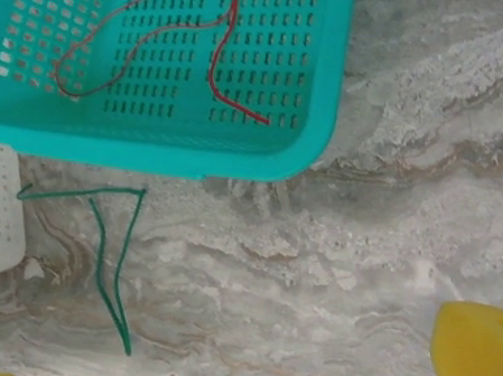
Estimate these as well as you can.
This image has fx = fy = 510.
Operator: Where in the image can you see a teal basket?
Robot: 149,151
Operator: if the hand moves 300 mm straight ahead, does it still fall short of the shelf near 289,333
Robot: No shelf in view, so I can't say.
